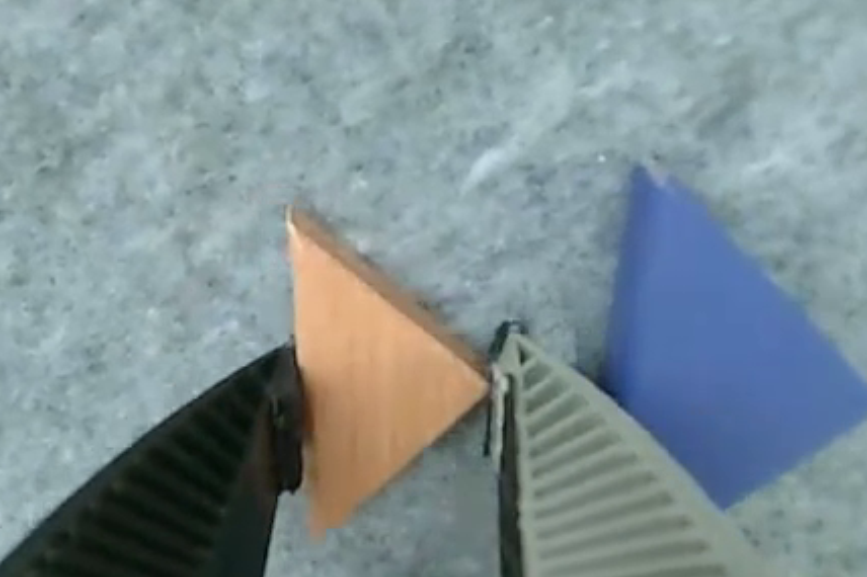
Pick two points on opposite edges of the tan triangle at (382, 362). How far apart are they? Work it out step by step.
Actual size ≈ 2.4 cm
Edge pixels: (301, 369), (483, 355)
Size in the image = sqrt((483 - 301)^2 + (369 - 355)^2) = 183 px
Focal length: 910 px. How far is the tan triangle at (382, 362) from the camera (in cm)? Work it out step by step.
Depth = focal length * actual size / size in the image = 910 * 2.4 / 183 = 11.9 cm
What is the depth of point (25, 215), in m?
0.112
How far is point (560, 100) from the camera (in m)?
0.107
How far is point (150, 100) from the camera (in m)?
0.106
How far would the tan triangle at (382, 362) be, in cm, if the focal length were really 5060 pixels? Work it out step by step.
Depth = focal length * actual size / size in the image = 5060 * 2.4 / 183 = 66.4 cm
